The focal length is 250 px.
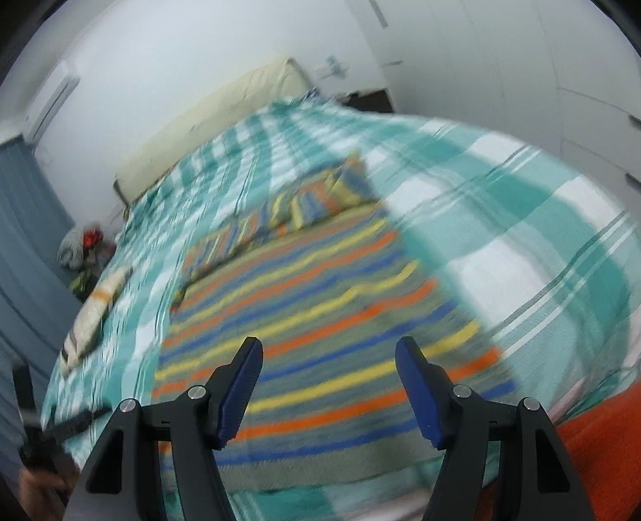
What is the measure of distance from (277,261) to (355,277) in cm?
12.3

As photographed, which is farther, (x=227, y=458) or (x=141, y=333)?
(x=141, y=333)

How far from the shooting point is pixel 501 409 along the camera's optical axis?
5.9 centimetres

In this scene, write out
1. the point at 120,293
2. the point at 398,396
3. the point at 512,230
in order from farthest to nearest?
1. the point at 120,293
2. the point at 512,230
3. the point at 398,396

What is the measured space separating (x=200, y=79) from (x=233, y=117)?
45.7 cm

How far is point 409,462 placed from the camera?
115mm

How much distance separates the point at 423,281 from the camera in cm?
21.1

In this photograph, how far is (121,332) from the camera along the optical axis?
404 mm

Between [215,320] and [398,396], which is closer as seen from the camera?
[398,396]

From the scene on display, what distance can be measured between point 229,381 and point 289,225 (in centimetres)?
32.1

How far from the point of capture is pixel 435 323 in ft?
0.580

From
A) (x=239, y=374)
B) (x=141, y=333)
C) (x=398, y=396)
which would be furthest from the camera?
(x=141, y=333)

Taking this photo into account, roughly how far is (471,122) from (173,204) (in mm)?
1679

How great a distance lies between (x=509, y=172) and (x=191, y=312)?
19.05 inches

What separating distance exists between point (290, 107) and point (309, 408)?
5.118 ft

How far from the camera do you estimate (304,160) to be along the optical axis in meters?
0.610

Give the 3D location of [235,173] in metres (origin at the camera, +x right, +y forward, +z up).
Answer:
(-0.353, 0.977, 0.364)

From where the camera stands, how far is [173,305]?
37.2 centimetres

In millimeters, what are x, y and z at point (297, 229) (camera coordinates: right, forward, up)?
(-33, 370, 45)

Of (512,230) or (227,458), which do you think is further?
(512,230)

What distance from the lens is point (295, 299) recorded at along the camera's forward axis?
10.41 inches

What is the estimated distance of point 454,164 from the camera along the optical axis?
0.315 metres

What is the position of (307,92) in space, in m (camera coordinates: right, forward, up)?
(-0.084, 1.365, 1.075)
